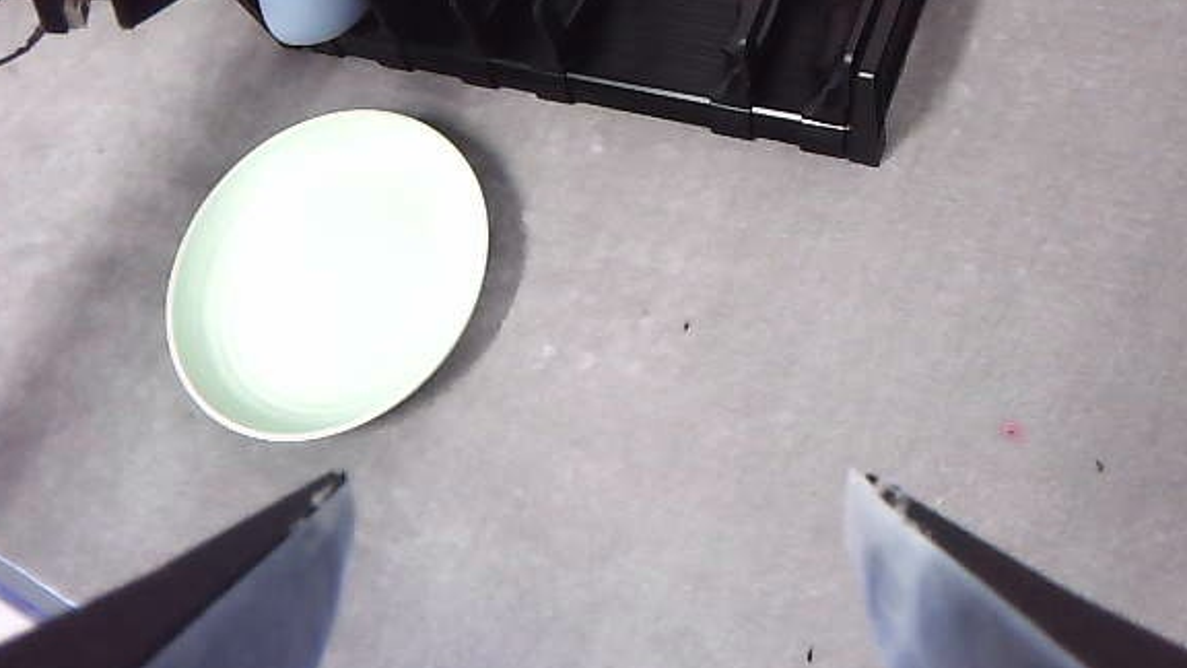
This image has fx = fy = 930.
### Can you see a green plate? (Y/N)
Y

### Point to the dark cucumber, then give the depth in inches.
I don't see any dark cucumber in this image.

